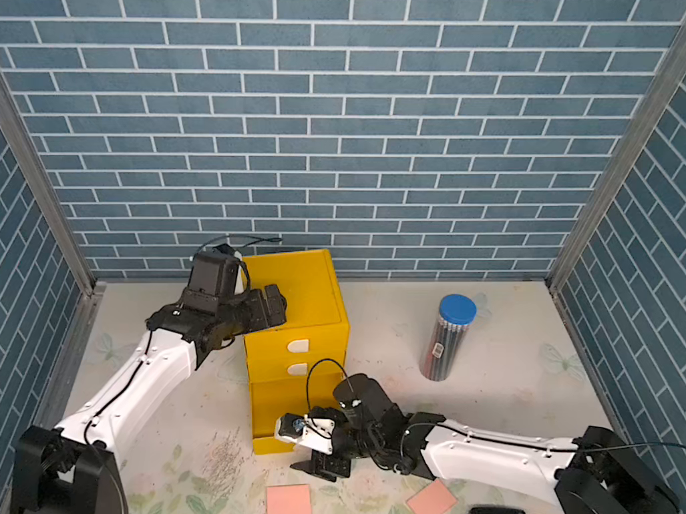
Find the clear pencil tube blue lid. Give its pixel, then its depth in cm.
(457, 311), 91.9 cm
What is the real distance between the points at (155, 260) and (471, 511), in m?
0.899
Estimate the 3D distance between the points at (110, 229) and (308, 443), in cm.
72.9
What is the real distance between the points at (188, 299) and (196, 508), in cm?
42.0
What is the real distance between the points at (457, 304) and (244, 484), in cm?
52.1
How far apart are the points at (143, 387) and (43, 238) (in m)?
0.731
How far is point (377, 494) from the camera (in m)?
0.890
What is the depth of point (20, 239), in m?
0.991
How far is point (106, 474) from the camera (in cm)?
45.0
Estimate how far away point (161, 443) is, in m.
0.961
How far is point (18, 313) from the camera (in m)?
0.991
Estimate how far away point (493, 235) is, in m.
1.175
